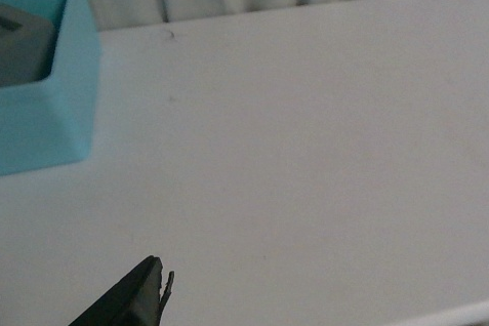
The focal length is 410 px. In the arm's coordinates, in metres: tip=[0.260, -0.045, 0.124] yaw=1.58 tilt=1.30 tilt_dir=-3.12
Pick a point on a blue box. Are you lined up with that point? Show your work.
Blue box: pixel (11, 129)
Spot straight below the gripper: below the picture
Error right in the picture ~ -0.247 m
Error up in the picture ~ 0.216 m
Picture right, in the arm's axes = (cos(yaw), sin(yaw)) = (cos(1.58), sin(1.58)) = (-0.009, 1.000)
Picture up, in the arm's axes = (-sin(yaw), cos(yaw)) = (-1.000, -0.009)
Move = error right * picture right + error up * picture up = -0.247 * (-0.009, 1.000) + 0.216 * (-1.000, -0.009) = (-0.214, -0.249) m
New position = tip + move = (0.260, -0.045) + (-0.214, -0.249) = (0.046, -0.294) m
Distance to move = sqrt((-0.214)**2 + (-0.249)**2) = 0.328 m
Lined up (within 0.02 m)? 0.328 >= 0.02, so no
